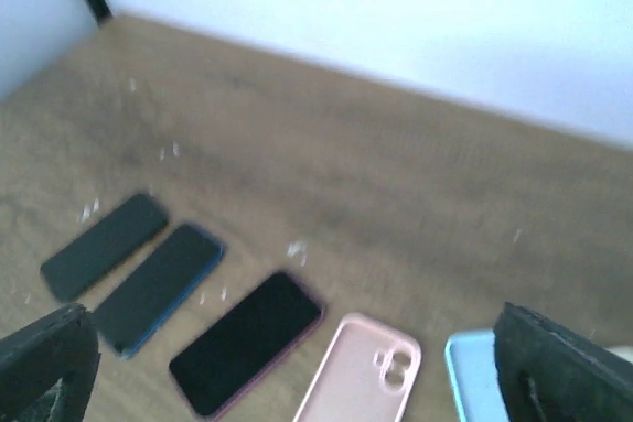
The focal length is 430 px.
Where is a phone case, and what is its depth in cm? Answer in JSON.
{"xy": [356, 396], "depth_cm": 36.7}
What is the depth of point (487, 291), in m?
0.405
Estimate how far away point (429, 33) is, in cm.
51.7
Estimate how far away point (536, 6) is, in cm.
42.6
